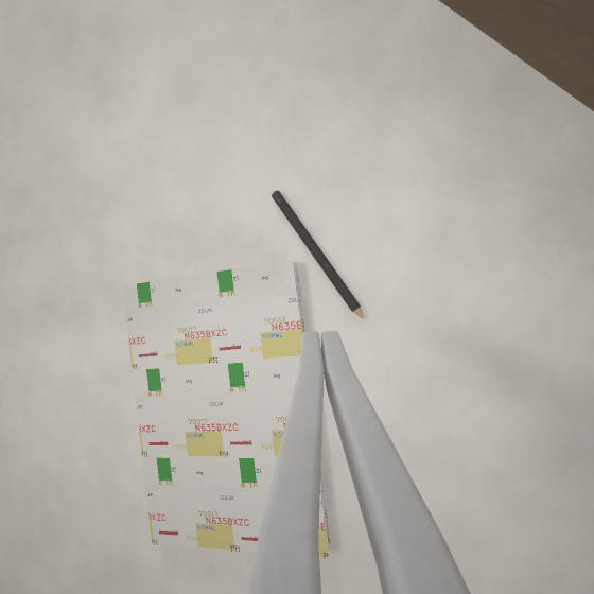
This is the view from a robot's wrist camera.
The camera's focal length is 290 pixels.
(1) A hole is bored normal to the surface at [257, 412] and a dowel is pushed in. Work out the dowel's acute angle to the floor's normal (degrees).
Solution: 0 degrees
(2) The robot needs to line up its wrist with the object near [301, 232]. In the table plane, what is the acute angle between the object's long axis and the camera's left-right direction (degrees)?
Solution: 55 degrees
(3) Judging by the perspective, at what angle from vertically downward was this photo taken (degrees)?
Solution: 13 degrees
